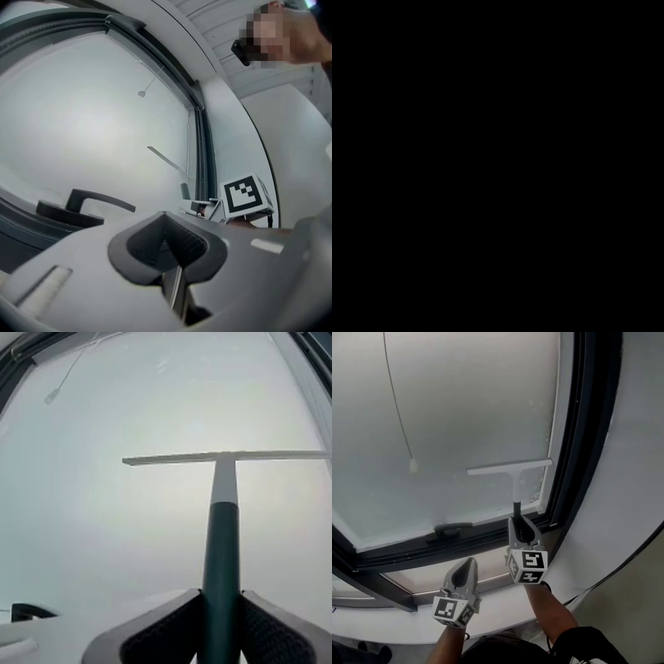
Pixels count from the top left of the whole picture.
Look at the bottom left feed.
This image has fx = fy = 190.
- camera to the blade @ (230, 458) distance pls
- about 14.8cm
- How far away from the viewer does point (143, 625) sit?
- about 7.4cm
- When you look at this picture and think about how far things are from the camera, which would you say is nearer, the dark handle @ (221, 564) or point (113, 367)?
- the dark handle @ (221, 564)
- Need to know the nearer one: point (196, 443) or point (68, 386).
- point (196, 443)
- which is nearer, point (135, 456) or point (149, 550)
- point (149, 550)
- Estimate how far from the lens point (171, 416) is.
- about 28.1cm
- Give an estimate of the distance between the dark handle @ (221, 564) and the blade @ (230, 458).
- about 8.5cm
- How long would a straight line from point (143, 625) to point (68, 386) be?
- about 53.1cm
